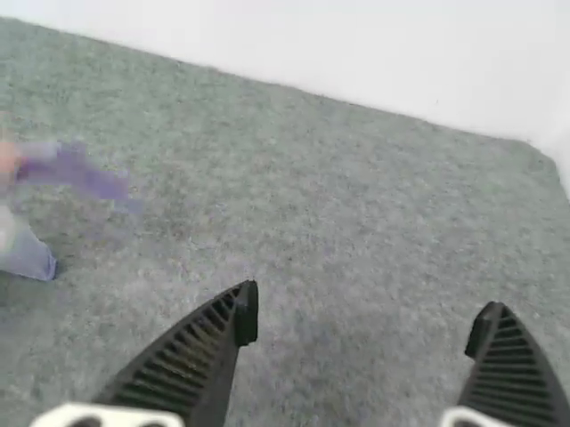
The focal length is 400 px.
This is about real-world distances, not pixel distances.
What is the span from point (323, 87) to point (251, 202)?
8.92 inches

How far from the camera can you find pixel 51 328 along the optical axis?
0.893 ft

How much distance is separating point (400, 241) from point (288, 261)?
0.129m

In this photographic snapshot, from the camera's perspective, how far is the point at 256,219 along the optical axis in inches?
14.88

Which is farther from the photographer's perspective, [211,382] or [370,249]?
[370,249]

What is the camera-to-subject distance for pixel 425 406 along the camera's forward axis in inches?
12.48

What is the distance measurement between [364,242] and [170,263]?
0.187m

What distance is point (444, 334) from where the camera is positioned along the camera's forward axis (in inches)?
14.29

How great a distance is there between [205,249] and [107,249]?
76mm

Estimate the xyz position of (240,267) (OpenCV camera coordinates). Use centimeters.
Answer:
(-4.5, 4.6, 34.3)

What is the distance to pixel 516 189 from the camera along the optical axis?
1.750 feet

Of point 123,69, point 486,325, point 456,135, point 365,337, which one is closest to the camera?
point 486,325

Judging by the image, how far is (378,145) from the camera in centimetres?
50.6

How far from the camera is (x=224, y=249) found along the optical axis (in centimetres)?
34.9

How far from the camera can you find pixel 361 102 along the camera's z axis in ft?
1.812

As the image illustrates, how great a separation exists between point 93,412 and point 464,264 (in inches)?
16.20

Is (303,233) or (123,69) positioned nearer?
(303,233)

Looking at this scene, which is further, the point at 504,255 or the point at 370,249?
the point at 504,255

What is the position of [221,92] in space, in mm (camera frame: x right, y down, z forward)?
(-86, -143, 476)

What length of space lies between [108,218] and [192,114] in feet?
0.525

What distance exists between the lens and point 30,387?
24.9 cm

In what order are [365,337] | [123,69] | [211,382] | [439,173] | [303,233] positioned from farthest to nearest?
[439,173] > [123,69] > [303,233] > [365,337] > [211,382]

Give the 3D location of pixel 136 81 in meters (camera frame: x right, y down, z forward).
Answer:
(-0.172, -0.146, 0.443)
